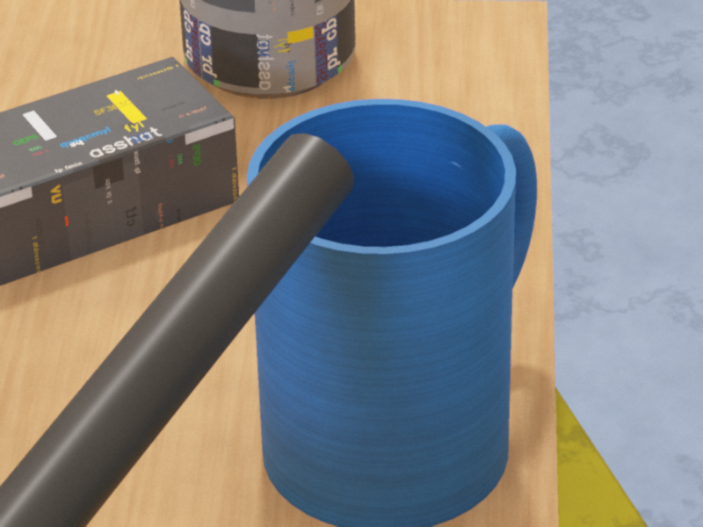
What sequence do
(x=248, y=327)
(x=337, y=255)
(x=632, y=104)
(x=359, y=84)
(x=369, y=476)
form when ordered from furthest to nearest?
(x=632, y=104)
(x=359, y=84)
(x=248, y=327)
(x=369, y=476)
(x=337, y=255)

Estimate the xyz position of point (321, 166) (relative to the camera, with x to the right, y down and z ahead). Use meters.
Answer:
(-0.008, -0.025, 0.633)

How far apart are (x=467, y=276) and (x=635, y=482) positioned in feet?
3.925

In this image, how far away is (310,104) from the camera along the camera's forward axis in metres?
0.912

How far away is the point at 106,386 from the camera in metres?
0.587

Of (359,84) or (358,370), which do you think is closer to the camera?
(358,370)

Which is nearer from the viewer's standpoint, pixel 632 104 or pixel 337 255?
pixel 337 255

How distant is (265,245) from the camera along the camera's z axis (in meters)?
0.617

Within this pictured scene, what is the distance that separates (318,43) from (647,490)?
1004 millimetres

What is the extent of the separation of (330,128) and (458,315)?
0.248ft

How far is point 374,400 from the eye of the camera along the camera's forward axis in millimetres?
697

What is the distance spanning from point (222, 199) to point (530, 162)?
14.5cm

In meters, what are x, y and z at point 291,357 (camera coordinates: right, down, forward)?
(-0.017, 0.027, 0.702)

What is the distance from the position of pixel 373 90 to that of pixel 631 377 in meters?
1.065

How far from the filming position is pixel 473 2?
0.968 m

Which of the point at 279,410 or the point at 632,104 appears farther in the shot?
the point at 632,104

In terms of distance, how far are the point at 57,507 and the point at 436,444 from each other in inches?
6.73

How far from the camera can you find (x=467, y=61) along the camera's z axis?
36.74 inches

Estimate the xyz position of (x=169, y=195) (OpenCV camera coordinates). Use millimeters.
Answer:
(-63, -23, 844)

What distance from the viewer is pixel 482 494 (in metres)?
0.737

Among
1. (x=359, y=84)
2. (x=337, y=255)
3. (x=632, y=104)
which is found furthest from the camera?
(x=632, y=104)

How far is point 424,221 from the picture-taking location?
2.450 feet

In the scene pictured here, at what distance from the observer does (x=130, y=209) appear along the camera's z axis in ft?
2.752
